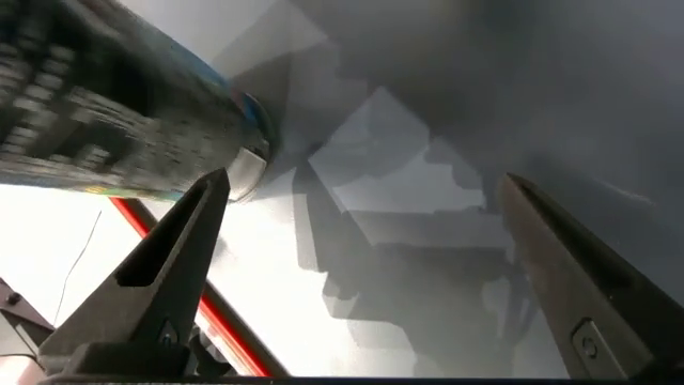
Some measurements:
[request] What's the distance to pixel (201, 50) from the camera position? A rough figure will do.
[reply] The depth is 22 centimetres.
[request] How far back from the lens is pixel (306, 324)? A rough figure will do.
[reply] Looks like 19 centimetres.
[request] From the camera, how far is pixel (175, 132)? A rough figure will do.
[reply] Roughly 11 centimetres.
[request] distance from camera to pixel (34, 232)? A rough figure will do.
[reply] The camera is 21 centimetres from pixel (34, 232).
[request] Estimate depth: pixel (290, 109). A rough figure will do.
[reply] Depth: 21 centimetres.
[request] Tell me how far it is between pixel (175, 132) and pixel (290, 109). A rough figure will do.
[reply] I get 10 centimetres.
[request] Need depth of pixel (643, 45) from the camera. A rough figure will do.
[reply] Roughly 19 centimetres.
